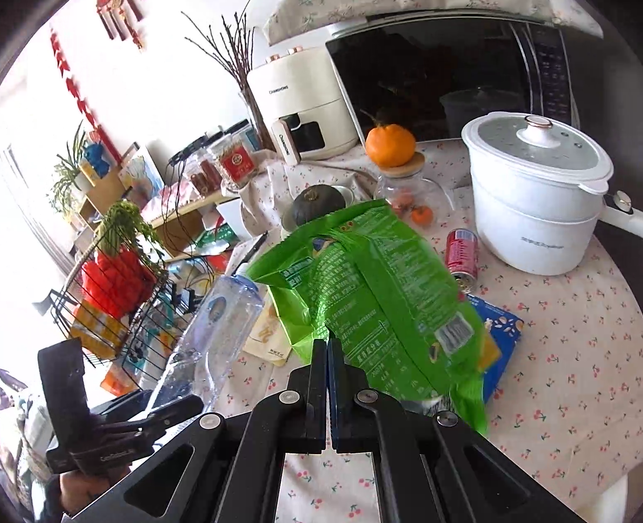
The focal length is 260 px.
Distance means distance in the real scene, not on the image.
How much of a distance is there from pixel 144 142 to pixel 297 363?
1303 mm

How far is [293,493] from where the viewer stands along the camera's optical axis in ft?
0.681

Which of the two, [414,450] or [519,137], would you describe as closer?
[414,450]

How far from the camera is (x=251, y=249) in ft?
1.994

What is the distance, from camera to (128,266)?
0.433 meters

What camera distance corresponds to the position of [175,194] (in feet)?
2.933

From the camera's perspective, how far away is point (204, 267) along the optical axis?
1165 millimetres

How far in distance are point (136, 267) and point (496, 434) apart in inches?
26.84

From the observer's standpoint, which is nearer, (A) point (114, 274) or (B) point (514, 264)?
(B) point (514, 264)

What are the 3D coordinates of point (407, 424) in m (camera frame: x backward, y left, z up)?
(-0.059, -0.024, -0.046)

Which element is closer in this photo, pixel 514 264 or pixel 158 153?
pixel 514 264

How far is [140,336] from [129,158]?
1.115m

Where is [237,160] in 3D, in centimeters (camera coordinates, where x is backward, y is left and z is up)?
(-63.9, 23.0, 28.1)

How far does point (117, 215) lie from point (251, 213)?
1.189 feet

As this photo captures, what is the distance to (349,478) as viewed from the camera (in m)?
0.209

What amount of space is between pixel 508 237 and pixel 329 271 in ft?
0.918

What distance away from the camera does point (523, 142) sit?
229mm

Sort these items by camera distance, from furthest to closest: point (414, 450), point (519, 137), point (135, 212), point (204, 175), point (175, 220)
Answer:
point (175, 220) > point (204, 175) > point (135, 212) > point (519, 137) > point (414, 450)

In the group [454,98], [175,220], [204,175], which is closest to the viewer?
[454,98]

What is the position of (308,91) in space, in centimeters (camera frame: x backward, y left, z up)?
(-48.2, 3.1, 38.2)

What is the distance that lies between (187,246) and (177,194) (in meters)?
0.292

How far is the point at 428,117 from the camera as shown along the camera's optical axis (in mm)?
389

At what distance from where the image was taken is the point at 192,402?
0.169m
